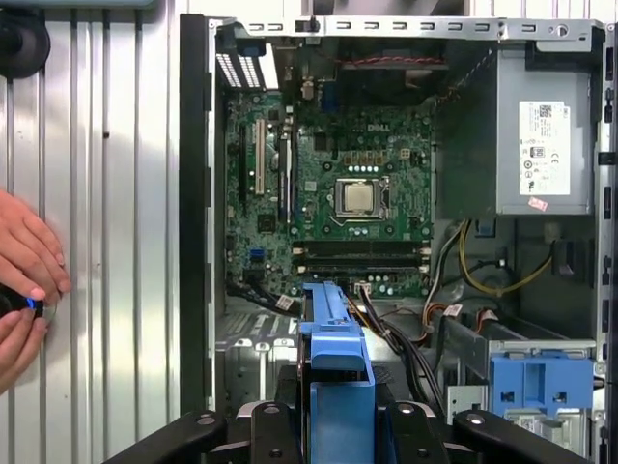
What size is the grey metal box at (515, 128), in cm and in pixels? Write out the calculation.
Actual size ~ 13.7 cm
Opposite edges: (515, 49), (515, 214)
Size in the image = 214 - 49 = 165 px
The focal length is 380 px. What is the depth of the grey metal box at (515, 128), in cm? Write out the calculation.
Depth = focal length * actual size / size in the image = 380 * 13.7 / 165 = 31.6 cm
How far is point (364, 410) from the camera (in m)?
0.124
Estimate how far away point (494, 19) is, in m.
0.301
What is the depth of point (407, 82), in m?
0.357
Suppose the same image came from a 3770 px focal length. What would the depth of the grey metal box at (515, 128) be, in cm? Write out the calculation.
Depth = focal length * actual size / size in the image = 3770 * 13.7 / 165 = 313.0 cm
